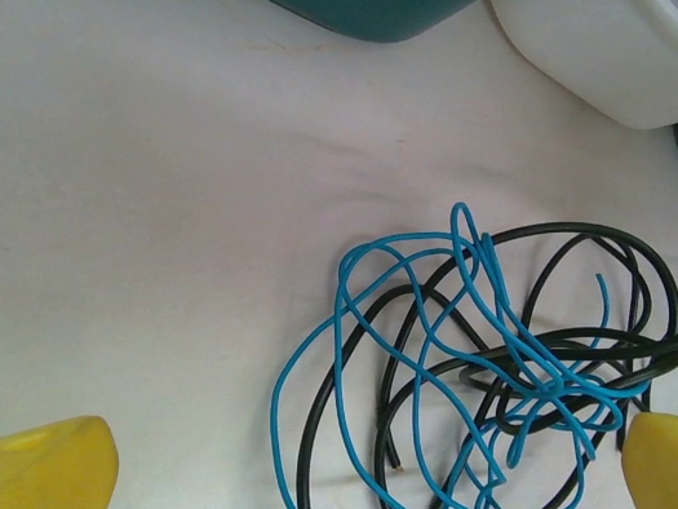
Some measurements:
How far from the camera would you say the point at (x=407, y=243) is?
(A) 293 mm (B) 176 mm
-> B
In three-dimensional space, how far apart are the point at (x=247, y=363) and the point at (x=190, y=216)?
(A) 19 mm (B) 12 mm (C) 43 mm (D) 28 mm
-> C
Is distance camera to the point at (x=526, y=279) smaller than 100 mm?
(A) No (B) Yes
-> A
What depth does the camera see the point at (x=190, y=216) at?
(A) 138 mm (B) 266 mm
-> A
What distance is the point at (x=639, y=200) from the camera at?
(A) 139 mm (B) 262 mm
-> B
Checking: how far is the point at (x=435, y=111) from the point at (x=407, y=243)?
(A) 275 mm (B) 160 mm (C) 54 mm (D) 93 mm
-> C
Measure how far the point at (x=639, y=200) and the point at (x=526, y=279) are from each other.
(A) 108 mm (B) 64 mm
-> A
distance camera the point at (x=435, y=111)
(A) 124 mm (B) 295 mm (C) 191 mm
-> C
